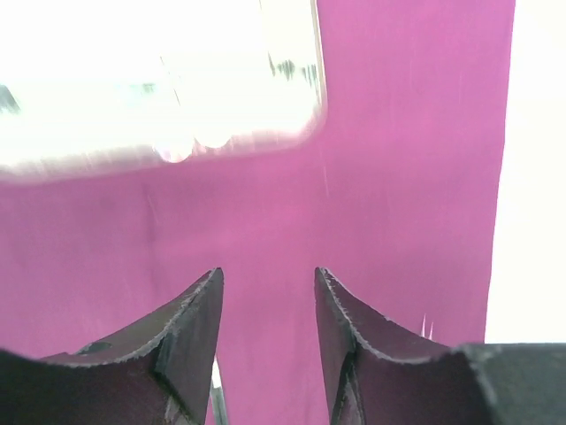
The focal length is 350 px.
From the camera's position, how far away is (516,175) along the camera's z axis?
0.32 meters

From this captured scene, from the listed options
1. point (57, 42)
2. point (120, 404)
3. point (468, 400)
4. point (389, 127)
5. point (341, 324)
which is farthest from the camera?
point (389, 127)

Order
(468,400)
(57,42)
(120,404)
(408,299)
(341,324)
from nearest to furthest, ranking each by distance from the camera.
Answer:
(468,400) → (120,404) → (341,324) → (57,42) → (408,299)

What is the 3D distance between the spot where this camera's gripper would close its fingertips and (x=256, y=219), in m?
0.12

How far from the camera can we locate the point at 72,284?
239 millimetres

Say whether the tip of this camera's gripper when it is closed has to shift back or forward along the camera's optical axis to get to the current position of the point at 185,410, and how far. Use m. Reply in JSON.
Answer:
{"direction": "back", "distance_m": 0.064}

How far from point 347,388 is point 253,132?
0.21 m

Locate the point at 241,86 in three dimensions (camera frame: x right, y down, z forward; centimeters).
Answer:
(-3.4, -9.5, 25.3)

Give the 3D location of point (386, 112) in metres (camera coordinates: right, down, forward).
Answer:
(0.080, -0.085, 0.282)

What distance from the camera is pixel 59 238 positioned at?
235mm

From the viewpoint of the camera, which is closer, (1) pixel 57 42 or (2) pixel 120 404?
(2) pixel 120 404

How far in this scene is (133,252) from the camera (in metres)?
0.25

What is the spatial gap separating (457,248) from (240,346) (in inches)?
8.34

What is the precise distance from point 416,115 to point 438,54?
0.05 meters

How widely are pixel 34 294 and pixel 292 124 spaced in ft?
0.72

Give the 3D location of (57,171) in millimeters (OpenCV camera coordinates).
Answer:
(-154, -29, 228)

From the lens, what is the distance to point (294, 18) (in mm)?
255

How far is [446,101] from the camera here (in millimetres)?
295

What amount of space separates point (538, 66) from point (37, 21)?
1.324 ft

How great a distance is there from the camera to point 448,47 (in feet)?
0.95

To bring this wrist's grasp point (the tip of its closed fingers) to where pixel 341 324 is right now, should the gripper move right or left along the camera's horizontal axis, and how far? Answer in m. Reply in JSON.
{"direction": "right", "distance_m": 0.022}

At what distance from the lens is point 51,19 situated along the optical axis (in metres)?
0.22

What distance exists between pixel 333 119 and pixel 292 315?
0.531 ft

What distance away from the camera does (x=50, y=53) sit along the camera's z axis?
22.2 centimetres

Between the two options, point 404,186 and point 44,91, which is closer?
point 44,91

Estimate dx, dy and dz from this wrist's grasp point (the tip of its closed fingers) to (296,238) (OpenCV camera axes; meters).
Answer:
(0.014, -0.006, 0.128)

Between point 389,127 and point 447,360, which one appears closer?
point 447,360
